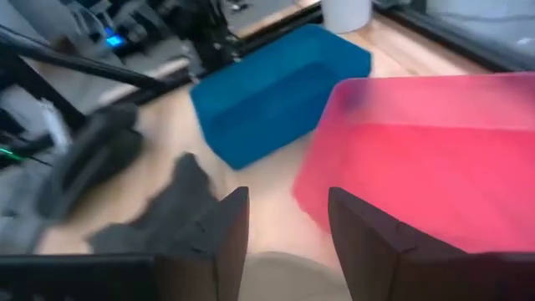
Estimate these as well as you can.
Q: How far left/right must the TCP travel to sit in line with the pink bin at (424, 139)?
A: Right: 181mm
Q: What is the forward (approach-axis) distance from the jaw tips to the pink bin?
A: 214mm
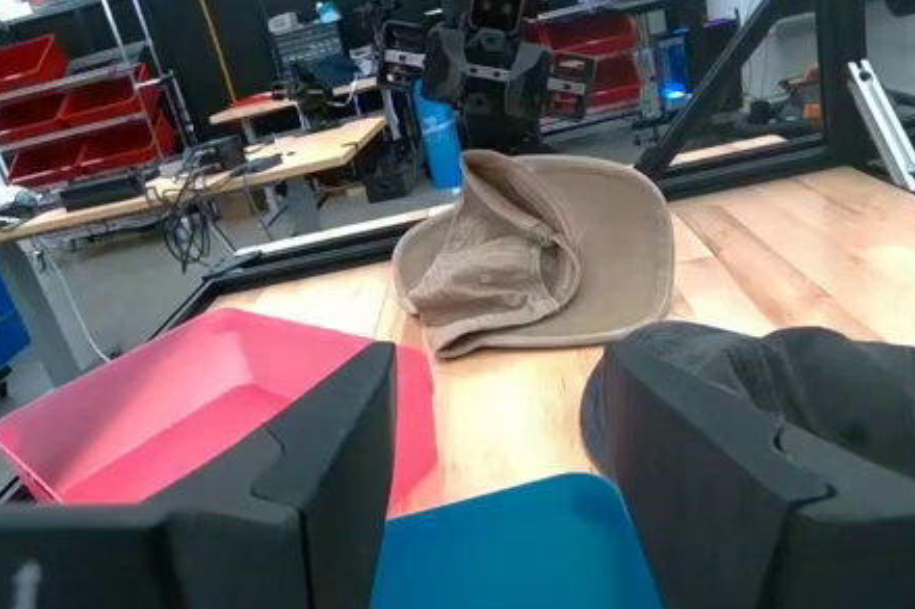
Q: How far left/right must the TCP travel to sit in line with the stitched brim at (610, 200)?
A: Right: 120mm
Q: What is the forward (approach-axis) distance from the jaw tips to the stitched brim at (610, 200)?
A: 419mm
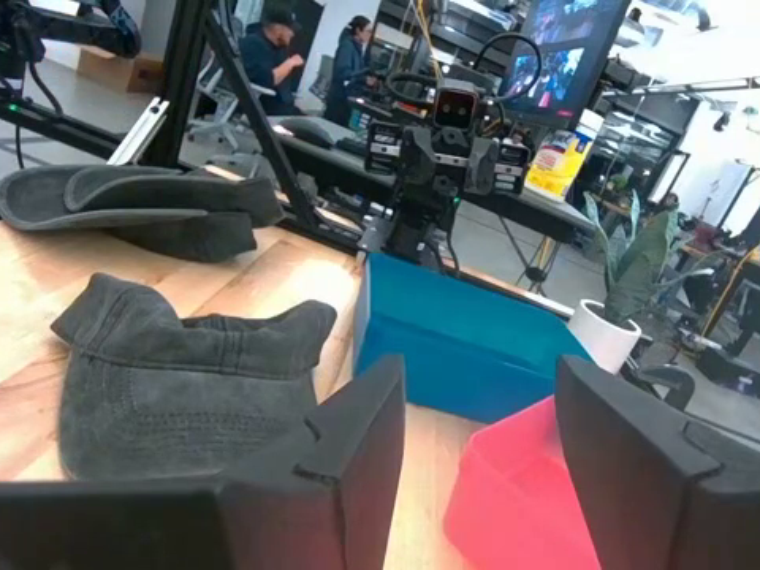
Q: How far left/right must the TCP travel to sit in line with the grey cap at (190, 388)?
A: Left: 158mm
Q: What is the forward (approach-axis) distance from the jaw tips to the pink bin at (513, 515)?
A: 139mm
